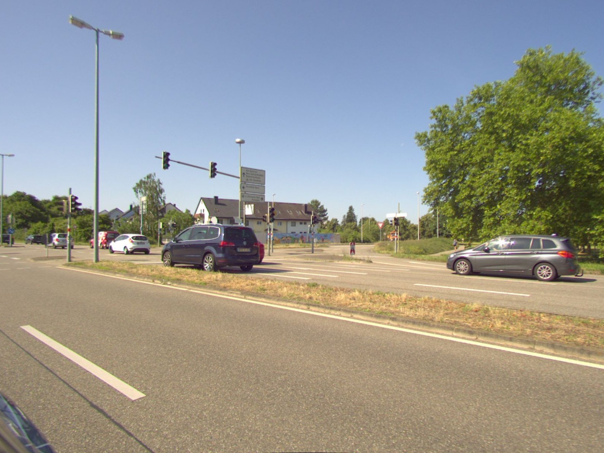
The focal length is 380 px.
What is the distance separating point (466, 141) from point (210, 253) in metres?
23.9

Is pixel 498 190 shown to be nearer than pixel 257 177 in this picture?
Yes

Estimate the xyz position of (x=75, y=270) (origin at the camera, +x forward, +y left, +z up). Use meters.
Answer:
(14.89, 8.83, -1.68)

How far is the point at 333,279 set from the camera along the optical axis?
1172 centimetres

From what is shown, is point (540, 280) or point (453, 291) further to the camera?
point (540, 280)

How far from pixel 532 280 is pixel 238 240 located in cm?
1032

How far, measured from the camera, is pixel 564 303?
300 inches

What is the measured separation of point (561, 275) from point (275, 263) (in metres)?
12.8

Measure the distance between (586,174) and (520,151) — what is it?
5.20 meters

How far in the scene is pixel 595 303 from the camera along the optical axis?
25.5 feet

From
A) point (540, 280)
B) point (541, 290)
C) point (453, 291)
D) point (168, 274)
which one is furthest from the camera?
point (540, 280)

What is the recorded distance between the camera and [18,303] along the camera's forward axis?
8.09 m

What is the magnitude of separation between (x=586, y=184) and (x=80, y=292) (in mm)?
33607

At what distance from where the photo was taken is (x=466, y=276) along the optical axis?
14.1 m

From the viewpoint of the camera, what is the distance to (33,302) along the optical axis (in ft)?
26.9

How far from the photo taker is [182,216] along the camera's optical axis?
2528 inches

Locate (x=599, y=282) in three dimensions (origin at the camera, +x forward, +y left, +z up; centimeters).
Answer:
(1261, -1014, -185)

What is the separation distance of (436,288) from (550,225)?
19681 millimetres

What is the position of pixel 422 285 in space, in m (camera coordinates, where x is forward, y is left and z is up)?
(10.51, -3.40, -1.62)

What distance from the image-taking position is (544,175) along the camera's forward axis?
25.3 meters

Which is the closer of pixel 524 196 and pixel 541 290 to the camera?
pixel 541 290

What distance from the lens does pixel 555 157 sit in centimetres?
2355

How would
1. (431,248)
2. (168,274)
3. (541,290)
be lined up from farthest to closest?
(431,248), (168,274), (541,290)
